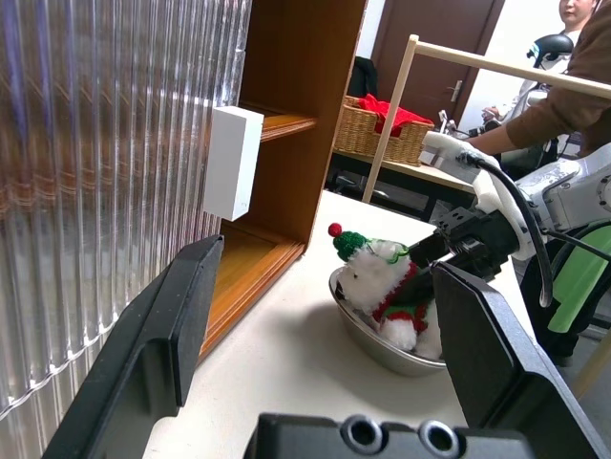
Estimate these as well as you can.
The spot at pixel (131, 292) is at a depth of 18.0 cm.
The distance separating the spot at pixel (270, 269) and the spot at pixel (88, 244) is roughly 27.4 cm.
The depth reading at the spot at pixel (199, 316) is 8.4 cm.
